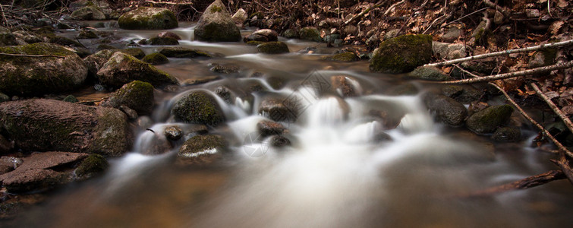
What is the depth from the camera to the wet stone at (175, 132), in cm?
354.5
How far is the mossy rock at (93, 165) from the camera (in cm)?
282.0
